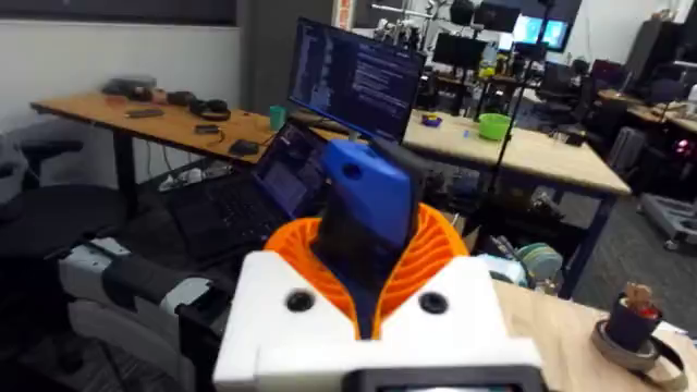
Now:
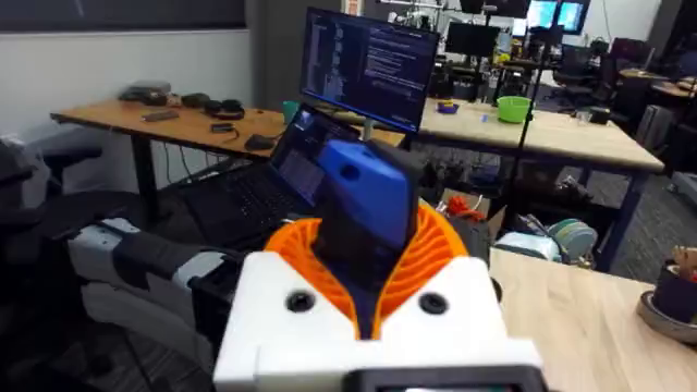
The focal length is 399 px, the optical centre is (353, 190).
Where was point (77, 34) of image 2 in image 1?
[63, 24]
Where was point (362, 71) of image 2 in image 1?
[349, 85]
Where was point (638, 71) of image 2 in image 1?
[615, 93]
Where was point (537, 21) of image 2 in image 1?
[523, 36]
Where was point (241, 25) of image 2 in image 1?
[230, 23]
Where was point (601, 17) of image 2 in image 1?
[584, 38]
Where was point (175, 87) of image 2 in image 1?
[160, 83]
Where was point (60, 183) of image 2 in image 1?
[37, 175]
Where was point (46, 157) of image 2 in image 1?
[24, 148]
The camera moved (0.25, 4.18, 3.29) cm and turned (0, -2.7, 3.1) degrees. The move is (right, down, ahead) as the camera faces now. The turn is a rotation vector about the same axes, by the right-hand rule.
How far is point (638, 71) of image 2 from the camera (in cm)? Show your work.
Same point in image 1: (615, 93)
Lens distortion: small
Without the rotation = (615, 93) rotated by (0, 2.7, -3.1) degrees = (637, 75)
Shift in y = 75 − 71 = 4 px, too small to triangulate
Depth by eye ≈ 503.2 cm
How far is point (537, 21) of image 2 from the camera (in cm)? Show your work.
Same point in image 1: (523, 36)
Lens distortion: small
Without the rotation = (523, 36) rotated by (0, 2.7, -3.1) degrees = (537, 23)
Shift in y = 23 − 21 = 2 px, too small to triangulate
Depth by eye ≈ 559.5 cm
